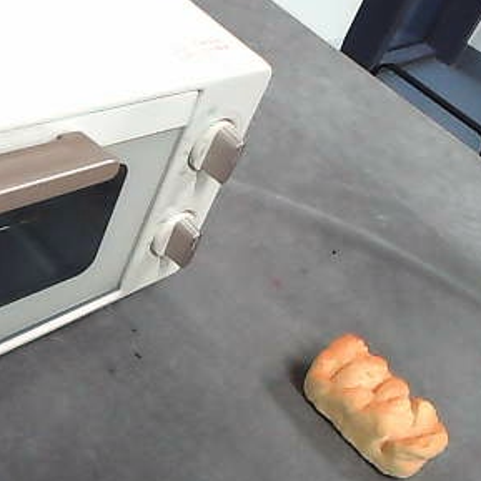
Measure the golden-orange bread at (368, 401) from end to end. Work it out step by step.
Physical size ≈ 10.3 cm
Endpoints: (320, 353), (428, 461)
Apparent size = √((428 - 320)² + (461 - 353)²) = 153 px
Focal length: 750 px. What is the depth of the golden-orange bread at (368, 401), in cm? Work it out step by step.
Distance from the camera = focal length · physical size / apparent size = 750 · 10.3 / 153 = 50.5 cm
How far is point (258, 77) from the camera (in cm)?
44.1
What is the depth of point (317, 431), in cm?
53.4
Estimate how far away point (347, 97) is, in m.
0.964
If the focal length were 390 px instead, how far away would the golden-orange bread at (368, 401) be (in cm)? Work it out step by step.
Distance from the camera = focal length · physical size / apparent size = 390 · 10.3 / 153 = 26.3 cm
